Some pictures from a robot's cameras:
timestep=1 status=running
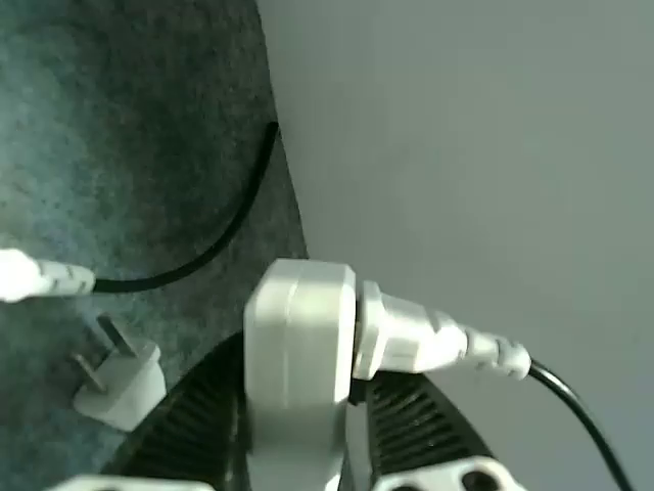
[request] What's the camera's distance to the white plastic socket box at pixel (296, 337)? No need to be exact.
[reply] 88 millimeters
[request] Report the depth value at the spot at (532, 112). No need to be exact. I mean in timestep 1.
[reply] 182 millimeters
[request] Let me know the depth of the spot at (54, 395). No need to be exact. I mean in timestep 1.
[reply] 123 millimeters
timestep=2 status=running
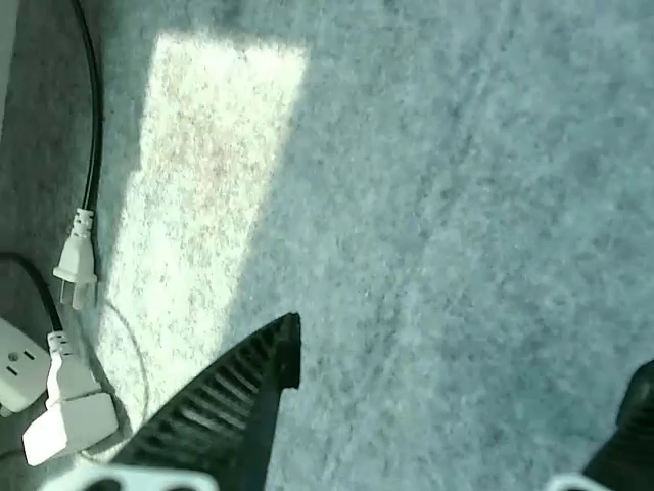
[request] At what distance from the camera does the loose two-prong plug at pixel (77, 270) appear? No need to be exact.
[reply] 246 millimeters
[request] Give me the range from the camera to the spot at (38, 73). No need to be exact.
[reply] 281 millimeters
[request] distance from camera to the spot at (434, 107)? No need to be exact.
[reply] 154 millimeters
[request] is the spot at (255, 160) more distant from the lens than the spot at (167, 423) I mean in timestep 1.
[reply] yes
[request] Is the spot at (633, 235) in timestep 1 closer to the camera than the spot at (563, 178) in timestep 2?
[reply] no
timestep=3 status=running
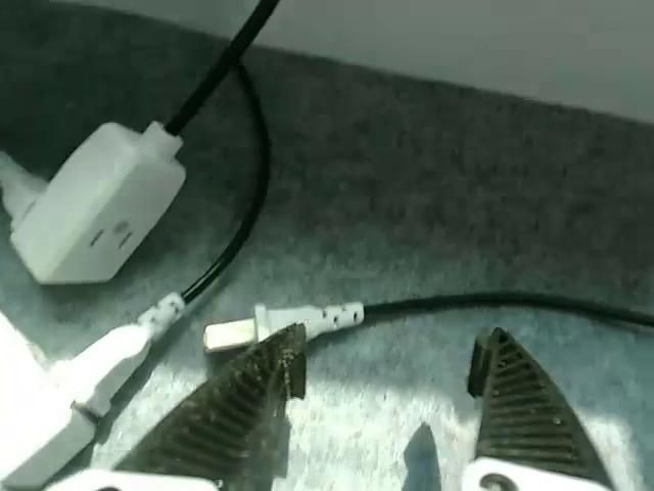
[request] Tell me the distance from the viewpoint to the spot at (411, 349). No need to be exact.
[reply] 171 millimeters
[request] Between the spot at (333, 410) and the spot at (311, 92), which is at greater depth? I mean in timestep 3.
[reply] the spot at (311, 92)
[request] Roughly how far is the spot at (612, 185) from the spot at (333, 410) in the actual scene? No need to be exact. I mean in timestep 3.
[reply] 168 millimeters
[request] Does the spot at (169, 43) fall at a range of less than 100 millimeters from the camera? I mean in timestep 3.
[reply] no
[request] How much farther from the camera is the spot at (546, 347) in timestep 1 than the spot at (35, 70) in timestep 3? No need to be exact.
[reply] 42 millimeters
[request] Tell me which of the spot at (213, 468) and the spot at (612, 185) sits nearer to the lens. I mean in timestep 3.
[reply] the spot at (213, 468)
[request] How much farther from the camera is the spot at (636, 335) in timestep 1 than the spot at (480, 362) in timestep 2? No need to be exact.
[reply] 62 millimeters
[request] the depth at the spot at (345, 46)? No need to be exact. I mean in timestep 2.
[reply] 171 millimeters
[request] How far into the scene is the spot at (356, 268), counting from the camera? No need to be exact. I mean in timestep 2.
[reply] 171 millimeters
